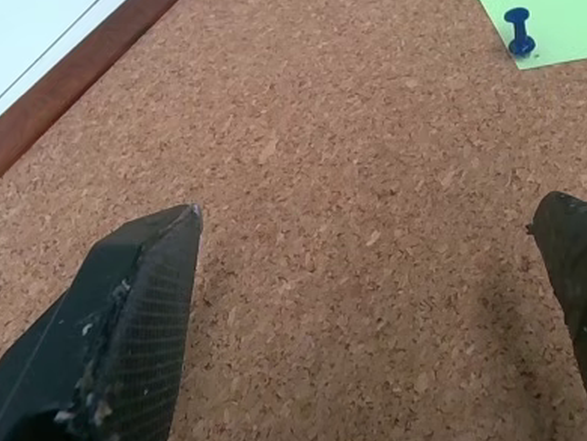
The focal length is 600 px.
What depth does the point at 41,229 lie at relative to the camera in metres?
0.164

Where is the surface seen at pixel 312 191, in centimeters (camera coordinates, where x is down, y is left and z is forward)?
(-0.8, -0.5, 15.5)

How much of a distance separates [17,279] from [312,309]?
0.078 meters

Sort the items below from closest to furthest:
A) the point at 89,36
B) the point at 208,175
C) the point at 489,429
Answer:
the point at 489,429, the point at 208,175, the point at 89,36

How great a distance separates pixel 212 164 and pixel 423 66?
69mm

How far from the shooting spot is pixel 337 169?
6.22 inches

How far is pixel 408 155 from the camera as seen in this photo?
157 mm

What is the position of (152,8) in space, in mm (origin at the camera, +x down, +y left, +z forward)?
(-78, 51, 213)

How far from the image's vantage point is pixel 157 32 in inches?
8.15

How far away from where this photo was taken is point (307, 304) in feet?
0.451

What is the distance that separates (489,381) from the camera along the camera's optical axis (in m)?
0.121

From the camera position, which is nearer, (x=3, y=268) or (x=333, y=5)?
(x=3, y=268)

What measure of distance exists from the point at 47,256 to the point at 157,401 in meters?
0.086

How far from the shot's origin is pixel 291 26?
7.73 inches

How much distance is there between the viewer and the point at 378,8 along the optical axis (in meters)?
0.194

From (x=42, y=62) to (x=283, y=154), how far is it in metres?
0.117

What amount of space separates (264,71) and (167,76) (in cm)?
3.2

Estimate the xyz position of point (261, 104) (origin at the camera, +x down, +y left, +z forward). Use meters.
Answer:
(-0.035, 0.010, 0.177)

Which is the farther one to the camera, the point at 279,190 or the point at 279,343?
the point at 279,190

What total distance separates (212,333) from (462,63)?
106 millimetres

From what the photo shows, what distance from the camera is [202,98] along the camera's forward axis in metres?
0.183

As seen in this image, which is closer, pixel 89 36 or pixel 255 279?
pixel 255 279

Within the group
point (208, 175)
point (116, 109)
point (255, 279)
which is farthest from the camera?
point (116, 109)
